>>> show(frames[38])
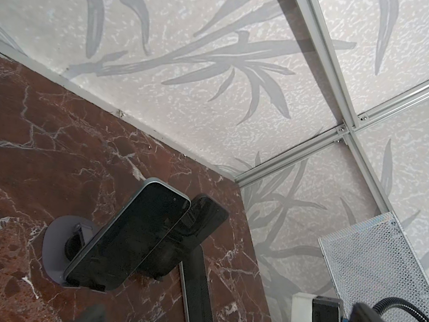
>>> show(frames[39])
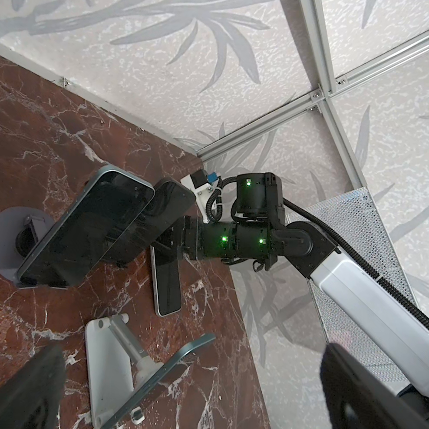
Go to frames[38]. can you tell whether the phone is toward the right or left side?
Left.

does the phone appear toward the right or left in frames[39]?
Left.

